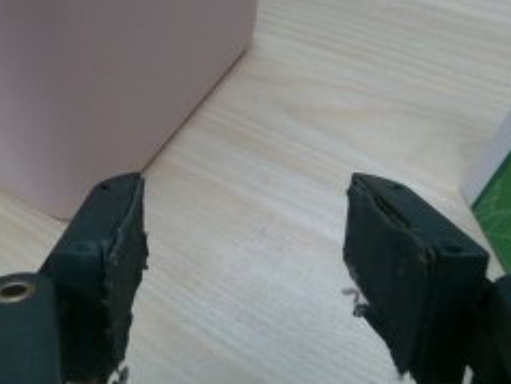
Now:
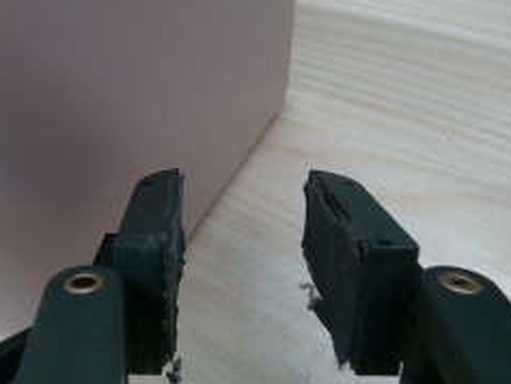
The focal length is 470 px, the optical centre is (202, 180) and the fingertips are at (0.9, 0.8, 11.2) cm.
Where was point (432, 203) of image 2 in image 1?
[366, 116]
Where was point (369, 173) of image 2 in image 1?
[320, 95]
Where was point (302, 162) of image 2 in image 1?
[266, 87]
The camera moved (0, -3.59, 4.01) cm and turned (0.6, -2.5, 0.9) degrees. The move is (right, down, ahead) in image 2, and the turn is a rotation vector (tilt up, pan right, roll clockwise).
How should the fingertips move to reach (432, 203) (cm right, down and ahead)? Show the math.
Same point in image 1: (366, 116)
Lens distortion: small
Corrected for the turn = (366, 116) rotated by (-0.6, 2.5, -0.9) degrees = (388, 117)
Disparity in y = 117 - 203 = -86 px
Pixels from centre = 117 - 180 = -63 px
Depth = (focal length * move down - pixels from centre * move ahead) / disparity = (470 * (-3.59) - (-63) * 4.01) / (-86) = (-1687.3 - (-252.63)) / (-86) = -1434.67 / (-86) = 16.7 cm
Right of the camera = (x - centre x) * depth / focal length = (432 - 202) * 16.7 / 470 = 8.2 cm
Down from the camera = (y - centre y) * depth / focal length = (203 - 180) * 16.7 / 470 = 0.8 cm
From the fingertips = (right, down, depth) - fingertips = (8.2, 0.8, 16.7) - (0.9, 0.8, 11.2) = (7.3, 0.0, 5.5) cm
Between the fingers? no
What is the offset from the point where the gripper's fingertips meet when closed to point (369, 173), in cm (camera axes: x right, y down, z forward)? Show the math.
Same point in image 1: (320, 95)
Lens distortion: small
Corrected for the turn = (320, 95) rotated by (-0.6, 2.5, -0.9) degrees = (340, 97)
Disparity in y = 97 - 173 = -76 px
Pixels from centre = 97 - 180 = -83 px
Depth = (focal length * move down - pixels from centre * move ahead) / disparity = (470 * (-3.59) - (-83) * 4.01) / (-76) = (-1687.3 - (-332.83)) / (-76) = -1354.47 / (-76) = 17.8 cm
Right of the camera = (x - centre x) * depth / focal length = (369 - 202) * 17.8 / 470 = 6.3 cm
Down from the camera = (y - centre y) * depth / focal length = (173 - 180) * 17.8 / 470 = -0.3 cm
From the fingertips = (right, down, depth) - fingertips = (6.3, -0.3, 17.8) - (0.9, 0.8, 11.2) = (5.4, -1.1, 6.6) cm
Between the fingers? no
